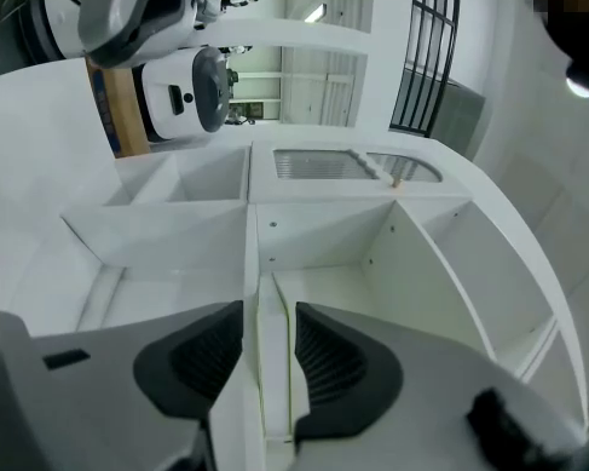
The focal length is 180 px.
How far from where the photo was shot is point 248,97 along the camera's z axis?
14.455ft

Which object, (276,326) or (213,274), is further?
(213,274)

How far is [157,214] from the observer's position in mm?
304

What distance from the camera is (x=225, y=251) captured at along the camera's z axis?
410 millimetres

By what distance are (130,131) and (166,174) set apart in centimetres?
50.3

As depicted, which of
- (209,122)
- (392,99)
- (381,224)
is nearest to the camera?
(381,224)

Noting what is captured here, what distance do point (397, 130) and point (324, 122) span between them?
3.822 ft

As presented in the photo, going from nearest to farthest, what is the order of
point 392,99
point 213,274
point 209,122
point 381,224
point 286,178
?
1. point 286,178
2. point 381,224
3. point 213,274
4. point 209,122
5. point 392,99

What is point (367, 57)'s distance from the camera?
1.29 metres

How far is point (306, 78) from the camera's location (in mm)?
2947

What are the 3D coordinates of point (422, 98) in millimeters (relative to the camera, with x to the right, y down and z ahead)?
(1805, -1746, 1848)

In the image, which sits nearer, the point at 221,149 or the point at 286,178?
the point at 286,178

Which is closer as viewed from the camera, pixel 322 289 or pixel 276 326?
pixel 276 326

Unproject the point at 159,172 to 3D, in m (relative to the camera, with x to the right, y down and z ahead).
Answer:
(-0.358, -0.162, 0.387)

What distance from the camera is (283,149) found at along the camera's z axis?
0.49m

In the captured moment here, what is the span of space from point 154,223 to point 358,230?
1.502 ft

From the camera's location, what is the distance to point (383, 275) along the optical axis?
0.44m

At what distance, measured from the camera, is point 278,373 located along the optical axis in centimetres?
33.9

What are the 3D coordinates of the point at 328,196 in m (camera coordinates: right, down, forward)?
(0.065, -0.072, 0.343)

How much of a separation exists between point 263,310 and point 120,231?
0.39 metres

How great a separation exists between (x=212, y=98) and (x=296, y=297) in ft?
3.39

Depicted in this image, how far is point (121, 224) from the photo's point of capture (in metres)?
0.30

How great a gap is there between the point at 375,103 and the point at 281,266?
212.3cm
